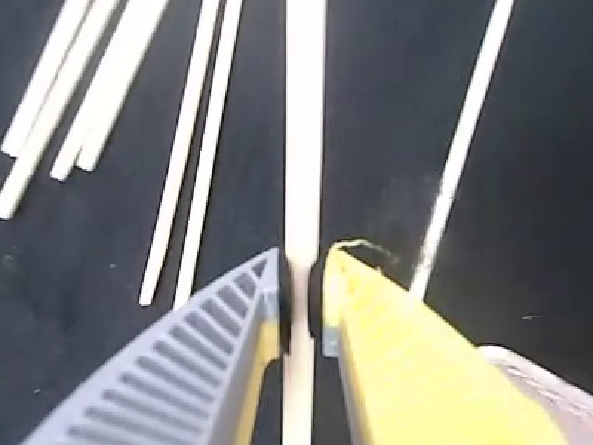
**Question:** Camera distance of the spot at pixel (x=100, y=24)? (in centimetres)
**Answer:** 27.4

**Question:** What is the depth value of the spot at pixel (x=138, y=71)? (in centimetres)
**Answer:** 27.8

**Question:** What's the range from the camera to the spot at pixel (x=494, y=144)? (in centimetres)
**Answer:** 28.9

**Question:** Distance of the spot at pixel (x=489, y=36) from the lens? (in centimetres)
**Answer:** 28.3

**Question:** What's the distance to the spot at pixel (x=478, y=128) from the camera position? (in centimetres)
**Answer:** 28.8

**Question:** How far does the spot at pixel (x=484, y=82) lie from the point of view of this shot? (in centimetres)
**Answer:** 28.5

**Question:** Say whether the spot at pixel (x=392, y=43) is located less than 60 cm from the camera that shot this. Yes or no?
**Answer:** Yes.

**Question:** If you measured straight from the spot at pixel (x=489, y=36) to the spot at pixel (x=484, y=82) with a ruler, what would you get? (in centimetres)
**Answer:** 2.0

